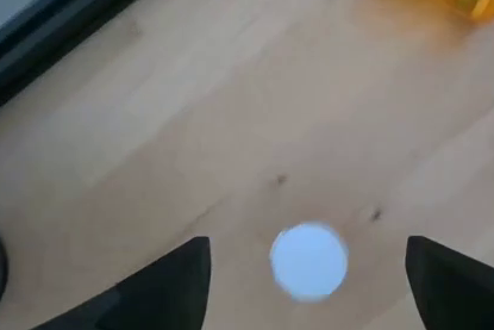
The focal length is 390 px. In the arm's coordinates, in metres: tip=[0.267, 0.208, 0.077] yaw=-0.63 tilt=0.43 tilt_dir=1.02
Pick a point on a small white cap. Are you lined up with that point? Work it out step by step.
Small white cap: pixel (307, 260)
Spot straight below the gripper: (307, 248)
Error right in the picture ≈ 0.000 m
Error up in the picture ≈ -0.004 m
Picture right, in the arm's axes = (cos(yaw), sin(yaw)) = (cos(-0.63), sin(-0.63)) = (0.808, -0.589)
Picture up, in the arm's axes = (-sin(yaw), cos(yaw)) = (0.589, 0.808)
Move = error right * picture right + error up * picture up = 0.000 * (0.808, -0.589) + (-0.004) * (0.589, 0.808) = (-0.002, -0.003) m
New position = tip + move = (0.267, 0.208) + (-0.002, -0.003) = (0.265, 0.205) m
Length of the move = sqrt((-0.002)^2 + (-0.003)^2) = 0.004 m
Lined up (within 0.02 m)? 0.004 < 0.02, so yes
